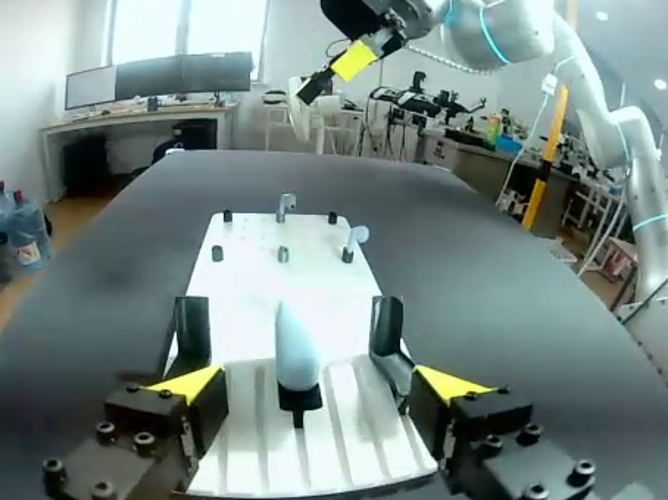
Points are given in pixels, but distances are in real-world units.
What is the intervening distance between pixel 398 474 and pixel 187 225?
1.044 feet

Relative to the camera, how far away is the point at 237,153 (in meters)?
0.640

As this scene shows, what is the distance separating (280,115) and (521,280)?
246.3 cm

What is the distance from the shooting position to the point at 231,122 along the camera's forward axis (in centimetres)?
213.9

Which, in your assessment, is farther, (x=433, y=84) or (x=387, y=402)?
(x=433, y=84)

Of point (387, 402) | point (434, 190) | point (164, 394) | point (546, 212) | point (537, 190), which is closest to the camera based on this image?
point (164, 394)

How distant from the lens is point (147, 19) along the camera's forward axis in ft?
6.002

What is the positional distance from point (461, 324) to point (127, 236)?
35.1 centimetres

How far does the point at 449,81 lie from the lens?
2.481 meters

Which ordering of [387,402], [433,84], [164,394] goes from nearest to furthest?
[164,394], [387,402], [433,84]

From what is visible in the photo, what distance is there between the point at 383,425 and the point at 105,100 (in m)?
2.833

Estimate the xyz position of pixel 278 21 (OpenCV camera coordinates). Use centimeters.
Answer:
(-44.3, -197.9, 210.6)

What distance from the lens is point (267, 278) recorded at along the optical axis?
25.1 cm

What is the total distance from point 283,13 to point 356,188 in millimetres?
2542

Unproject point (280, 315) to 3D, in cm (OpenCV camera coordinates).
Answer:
(-2.4, 3.0, 13.7)

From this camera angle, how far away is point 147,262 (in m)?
0.256

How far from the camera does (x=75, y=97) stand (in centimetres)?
168.5

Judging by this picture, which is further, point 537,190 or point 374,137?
point 374,137

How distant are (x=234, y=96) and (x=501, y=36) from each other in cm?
244.5

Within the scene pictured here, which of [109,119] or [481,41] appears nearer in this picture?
[481,41]

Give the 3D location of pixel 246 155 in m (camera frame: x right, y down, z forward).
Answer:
(-0.188, -0.207, 0.631)

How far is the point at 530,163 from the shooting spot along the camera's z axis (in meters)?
1.551

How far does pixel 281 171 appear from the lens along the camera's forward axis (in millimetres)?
542
